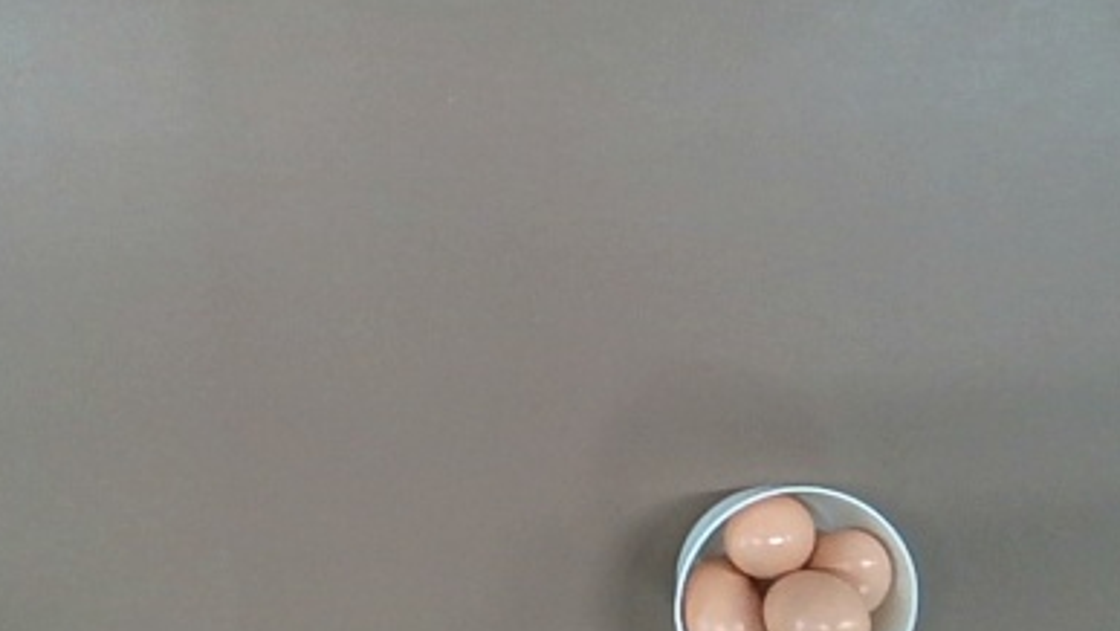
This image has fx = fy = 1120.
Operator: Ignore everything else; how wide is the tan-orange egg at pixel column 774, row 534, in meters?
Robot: 0.044 meters or so.
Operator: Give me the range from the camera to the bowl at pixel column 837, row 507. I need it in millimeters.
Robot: Around 557 millimeters.
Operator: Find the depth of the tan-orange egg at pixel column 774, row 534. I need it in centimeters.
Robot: Close to 53.7 centimeters.
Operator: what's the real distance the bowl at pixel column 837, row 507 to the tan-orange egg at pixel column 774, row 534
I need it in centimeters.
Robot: Around 4.4 centimeters, point to point.
